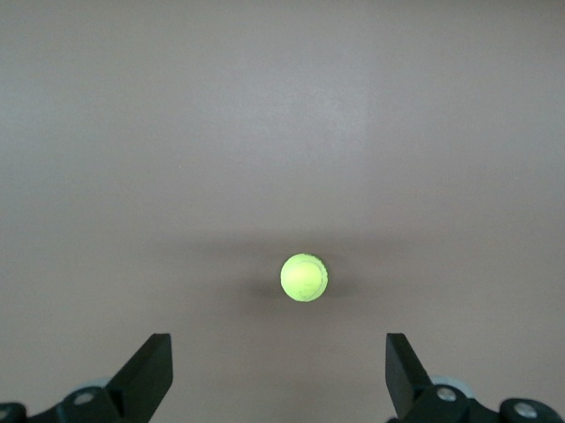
**Tell me whether the tennis ball is left or right of the end effector.**
right

